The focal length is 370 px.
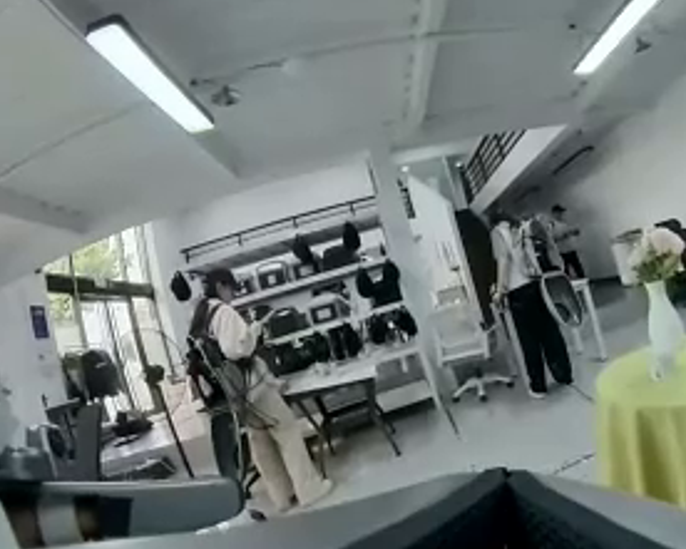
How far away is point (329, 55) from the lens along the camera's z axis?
2.73 meters

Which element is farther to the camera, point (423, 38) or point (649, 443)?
point (423, 38)

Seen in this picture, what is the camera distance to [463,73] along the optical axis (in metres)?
3.11

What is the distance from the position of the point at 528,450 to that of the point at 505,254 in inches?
54.78

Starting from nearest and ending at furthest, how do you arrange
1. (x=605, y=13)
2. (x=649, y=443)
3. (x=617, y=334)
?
1. (x=649, y=443)
2. (x=605, y=13)
3. (x=617, y=334)

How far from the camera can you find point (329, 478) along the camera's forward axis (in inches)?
99.21

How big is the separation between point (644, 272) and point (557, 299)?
1739mm

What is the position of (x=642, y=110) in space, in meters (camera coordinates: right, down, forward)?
(3.497, -2.204, 3.471)

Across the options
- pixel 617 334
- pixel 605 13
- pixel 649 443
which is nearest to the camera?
pixel 649 443

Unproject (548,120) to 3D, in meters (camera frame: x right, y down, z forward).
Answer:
(2.221, -1.865, 3.755)

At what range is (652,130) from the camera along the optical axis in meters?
3.47

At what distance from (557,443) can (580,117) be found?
3815mm

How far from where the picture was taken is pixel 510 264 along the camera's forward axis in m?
2.50

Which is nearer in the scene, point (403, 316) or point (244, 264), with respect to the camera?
point (403, 316)

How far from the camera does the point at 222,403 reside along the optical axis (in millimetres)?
2352

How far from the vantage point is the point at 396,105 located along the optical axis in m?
3.58

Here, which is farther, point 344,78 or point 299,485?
point 344,78

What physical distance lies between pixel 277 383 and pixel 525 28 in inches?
124.48

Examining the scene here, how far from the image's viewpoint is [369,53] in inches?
108.15

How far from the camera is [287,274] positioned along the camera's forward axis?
3605 mm

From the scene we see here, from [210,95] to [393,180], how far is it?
73.06 inches

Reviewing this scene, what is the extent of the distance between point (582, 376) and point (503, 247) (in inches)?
49.08

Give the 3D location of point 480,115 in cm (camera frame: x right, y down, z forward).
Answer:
(139.4, -178.9, 381.6)
